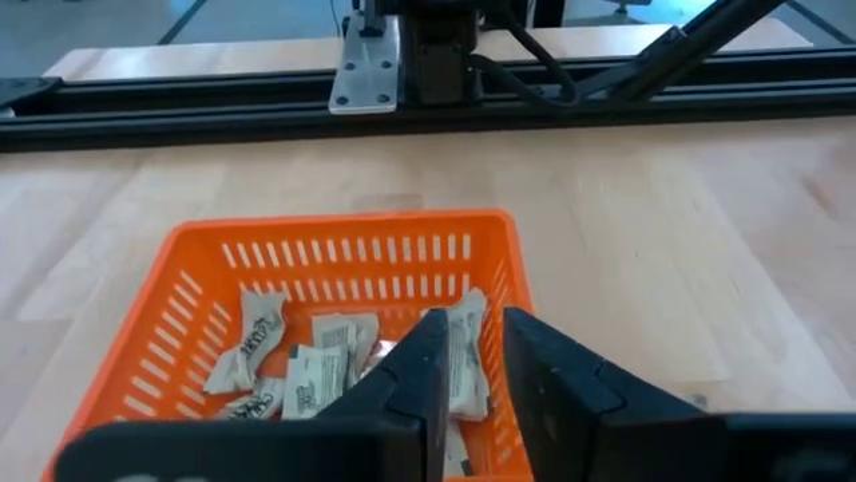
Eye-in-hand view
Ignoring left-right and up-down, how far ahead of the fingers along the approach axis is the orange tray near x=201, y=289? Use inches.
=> 3.2 in
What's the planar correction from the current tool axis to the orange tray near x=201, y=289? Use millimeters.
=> 116 mm to the left, 32 mm down
